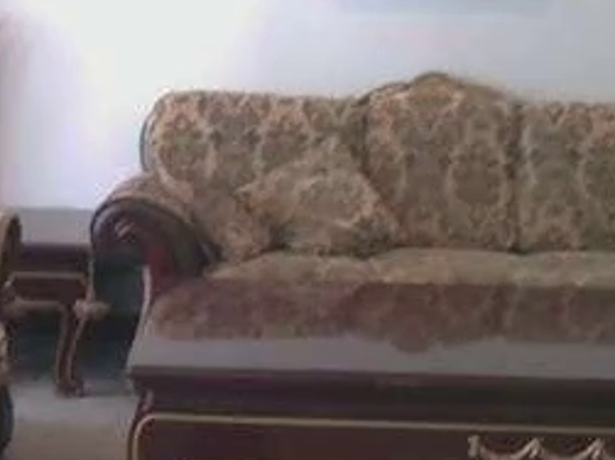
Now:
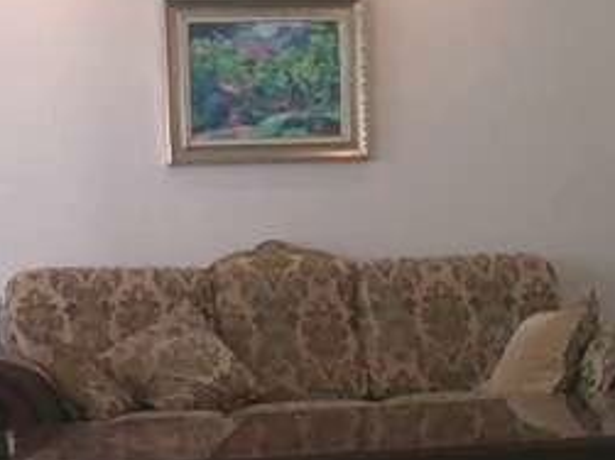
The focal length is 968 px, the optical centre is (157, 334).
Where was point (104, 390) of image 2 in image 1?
[241, 231]
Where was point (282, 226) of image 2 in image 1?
[449, 55]
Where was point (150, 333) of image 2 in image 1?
[293, 171]
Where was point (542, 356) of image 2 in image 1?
out of view
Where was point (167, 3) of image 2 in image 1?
out of view
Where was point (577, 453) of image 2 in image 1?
out of view
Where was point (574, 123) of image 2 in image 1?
out of view
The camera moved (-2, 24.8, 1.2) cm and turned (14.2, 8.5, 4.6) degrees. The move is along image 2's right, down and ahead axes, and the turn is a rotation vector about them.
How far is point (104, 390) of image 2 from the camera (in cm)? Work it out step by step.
Same point in image 1: (241, 231)
Lens distortion: small
With the camera's turn undone = (241, 231) rotated by (-14.2, -8.5, -4.6) degrees = (98, 472)
Disparity in y = 472 - 390 = 82 px
Pixels from centre = 472 - 334 = 138 px
Depth = (focal length × move down - pixels from centre × move ahead) / disparity = (968 × 24.8 - 138 × 1.2) / 82 = (24006.4 - 165.6) / 82 = 23840.8 / 82 = 290.7 cm
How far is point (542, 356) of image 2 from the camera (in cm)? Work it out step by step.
Same point in image 1: out of view, so can't triangulate
Depth by eye ≈ 310.0 cm
